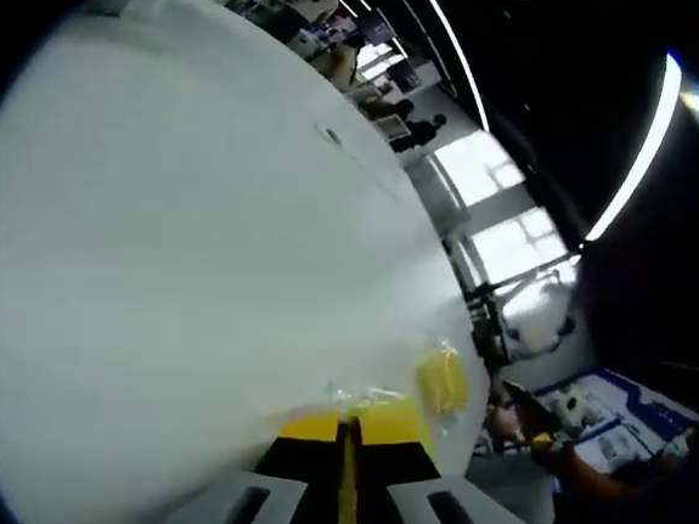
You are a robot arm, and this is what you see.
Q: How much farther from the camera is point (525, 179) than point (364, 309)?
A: 3.61m
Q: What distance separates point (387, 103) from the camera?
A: 2.62m
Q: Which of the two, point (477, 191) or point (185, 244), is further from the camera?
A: Point (477, 191)
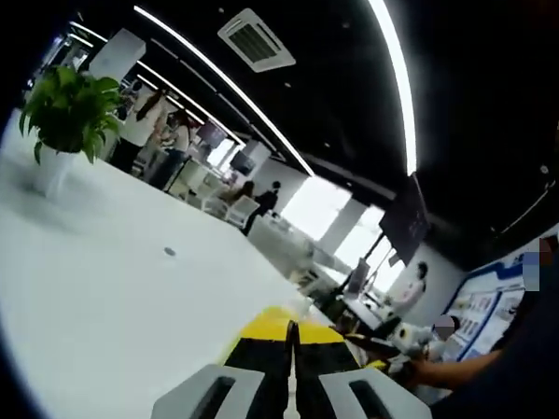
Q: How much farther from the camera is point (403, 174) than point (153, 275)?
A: 2.67m
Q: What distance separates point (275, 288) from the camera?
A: 0.80m
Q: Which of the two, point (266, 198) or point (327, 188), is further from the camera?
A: Point (327, 188)
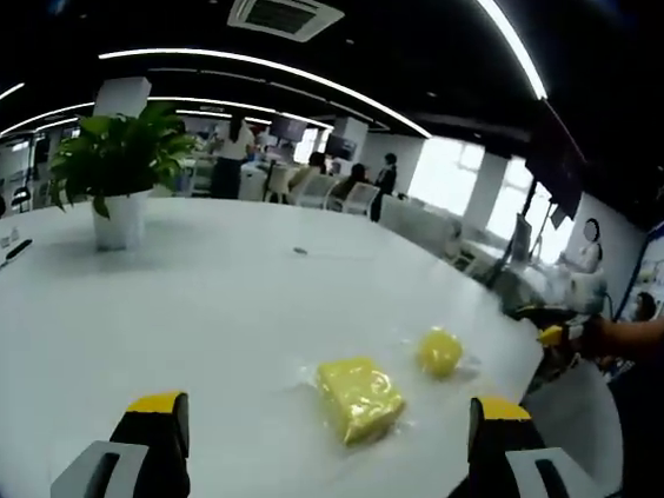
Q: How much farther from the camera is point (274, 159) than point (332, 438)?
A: 2.98m
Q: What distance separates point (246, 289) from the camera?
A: 0.41m
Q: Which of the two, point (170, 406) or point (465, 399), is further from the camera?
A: Point (465, 399)
